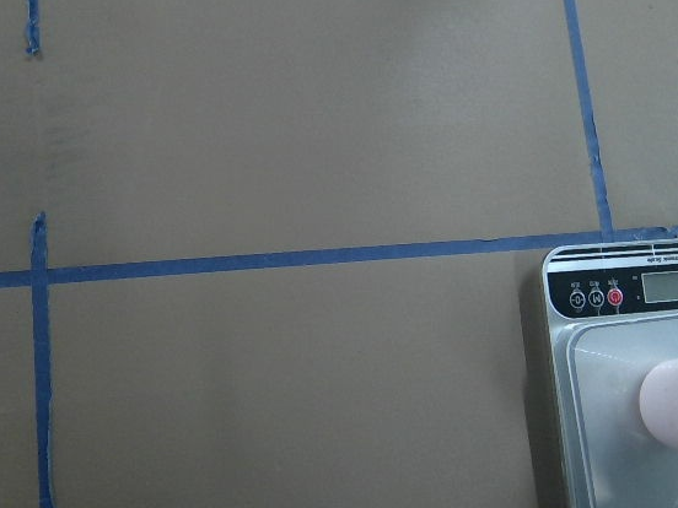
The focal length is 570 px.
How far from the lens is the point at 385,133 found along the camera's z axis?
1.360 ft

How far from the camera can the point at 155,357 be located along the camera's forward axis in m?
0.365

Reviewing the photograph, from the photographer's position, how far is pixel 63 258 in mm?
365

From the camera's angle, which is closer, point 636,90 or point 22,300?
point 22,300

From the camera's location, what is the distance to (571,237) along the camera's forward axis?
428mm

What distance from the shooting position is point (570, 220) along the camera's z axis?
430 millimetres

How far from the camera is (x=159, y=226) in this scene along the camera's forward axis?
37.8 centimetres

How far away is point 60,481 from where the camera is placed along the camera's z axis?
345mm

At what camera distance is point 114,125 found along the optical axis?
38.2 centimetres

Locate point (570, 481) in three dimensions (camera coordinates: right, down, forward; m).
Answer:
(0.154, 0.152, 0.378)

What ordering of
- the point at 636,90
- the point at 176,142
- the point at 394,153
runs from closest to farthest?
the point at 176,142 < the point at 394,153 < the point at 636,90

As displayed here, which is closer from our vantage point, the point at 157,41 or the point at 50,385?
the point at 50,385

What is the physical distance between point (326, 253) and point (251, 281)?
0.055 m

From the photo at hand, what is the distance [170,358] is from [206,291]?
49mm

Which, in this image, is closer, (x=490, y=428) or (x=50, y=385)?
(x=50, y=385)

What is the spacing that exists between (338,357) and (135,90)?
22.7 centimetres

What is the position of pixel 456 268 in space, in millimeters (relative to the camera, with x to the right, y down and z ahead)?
(84, 10, 409)

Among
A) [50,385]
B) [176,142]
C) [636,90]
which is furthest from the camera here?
[636,90]

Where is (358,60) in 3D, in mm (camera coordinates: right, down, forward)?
(14, -141, 419)

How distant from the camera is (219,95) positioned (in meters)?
0.397

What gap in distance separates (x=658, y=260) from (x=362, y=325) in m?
0.222

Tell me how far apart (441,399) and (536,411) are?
0.231 feet

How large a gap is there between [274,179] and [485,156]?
15.7 centimetres
